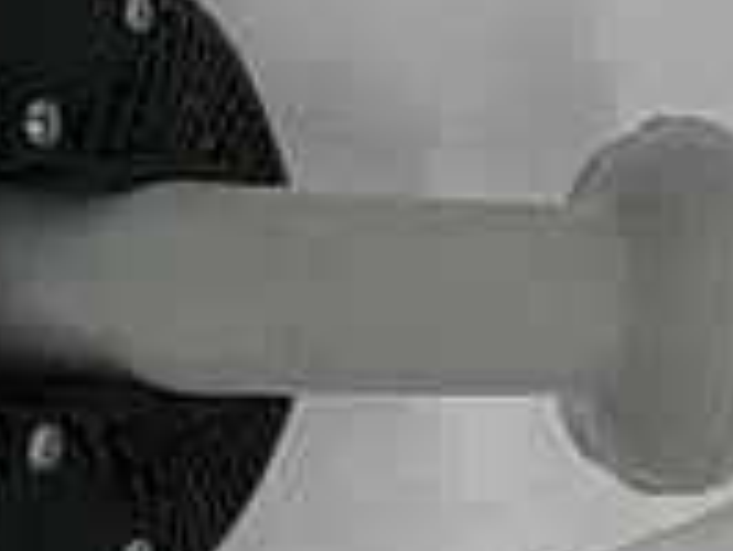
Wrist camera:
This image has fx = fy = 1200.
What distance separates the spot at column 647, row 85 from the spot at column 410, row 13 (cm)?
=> 7.7 cm.
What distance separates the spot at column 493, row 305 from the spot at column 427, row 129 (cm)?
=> 8.2 cm.
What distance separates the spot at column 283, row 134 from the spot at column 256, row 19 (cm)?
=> 2.5 cm.
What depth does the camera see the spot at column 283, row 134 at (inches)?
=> 10.5 in.
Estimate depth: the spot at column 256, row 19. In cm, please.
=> 26.2 cm.
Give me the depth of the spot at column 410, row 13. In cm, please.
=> 28.1 cm.
